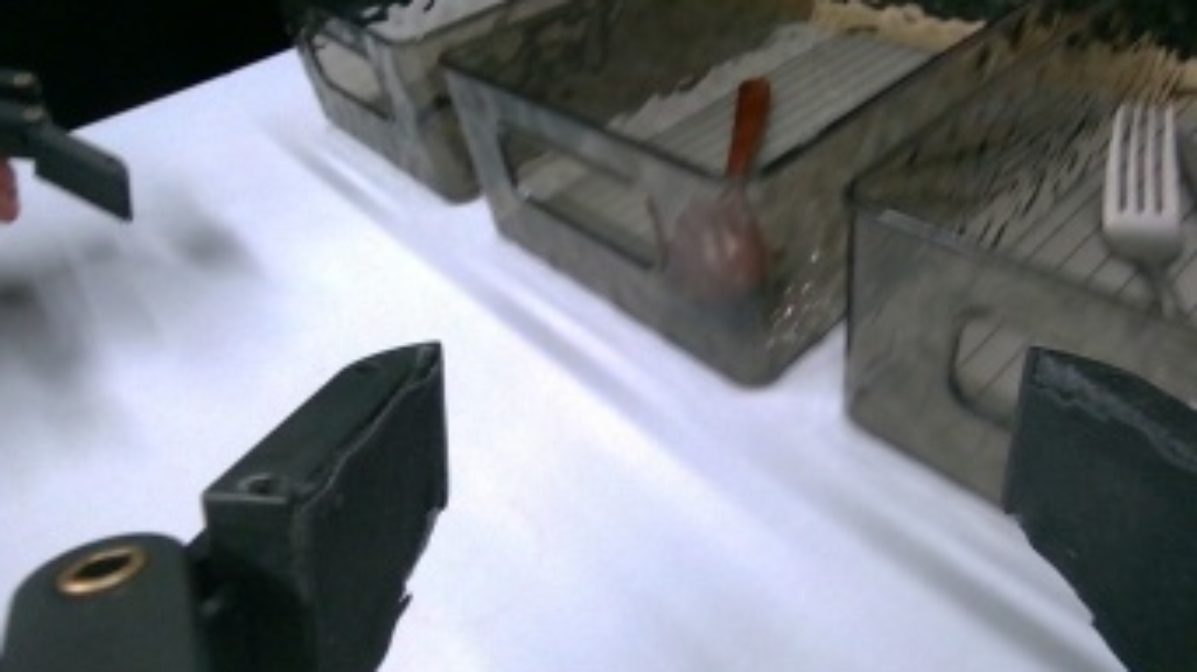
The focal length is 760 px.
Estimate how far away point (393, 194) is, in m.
0.365
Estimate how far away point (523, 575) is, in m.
0.201
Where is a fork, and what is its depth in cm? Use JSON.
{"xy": [1142, 180], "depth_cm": 28.5}
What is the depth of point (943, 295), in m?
0.168
